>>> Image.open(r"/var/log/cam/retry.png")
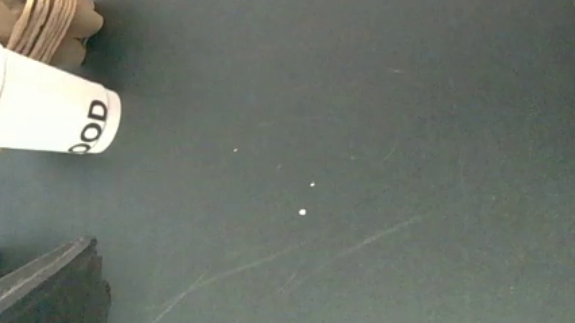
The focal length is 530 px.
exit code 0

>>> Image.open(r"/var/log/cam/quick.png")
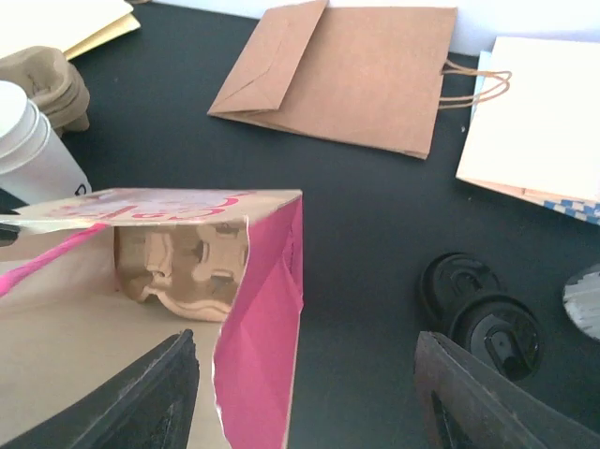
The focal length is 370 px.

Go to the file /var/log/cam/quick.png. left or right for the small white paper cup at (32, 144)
left
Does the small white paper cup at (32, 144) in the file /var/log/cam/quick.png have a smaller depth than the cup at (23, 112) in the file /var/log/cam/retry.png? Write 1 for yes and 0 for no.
1
